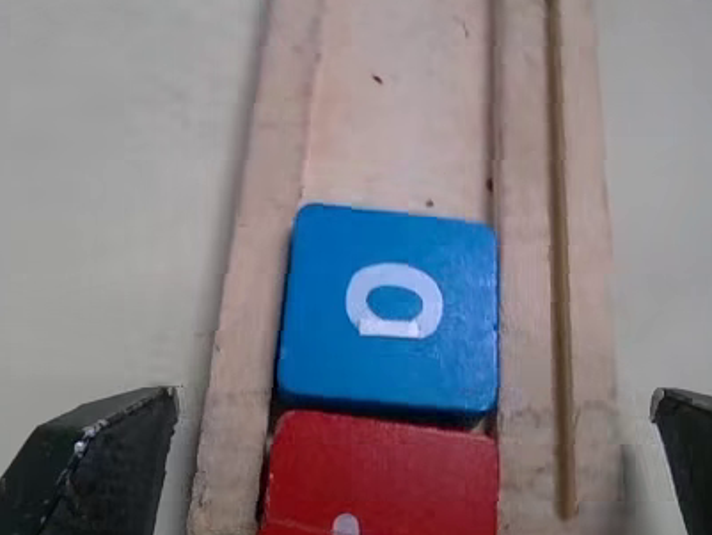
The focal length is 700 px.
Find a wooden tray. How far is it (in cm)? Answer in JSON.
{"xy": [387, 39], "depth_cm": 12.7}
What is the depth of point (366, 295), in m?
0.10
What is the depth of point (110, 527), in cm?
7.8
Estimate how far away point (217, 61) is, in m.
0.12
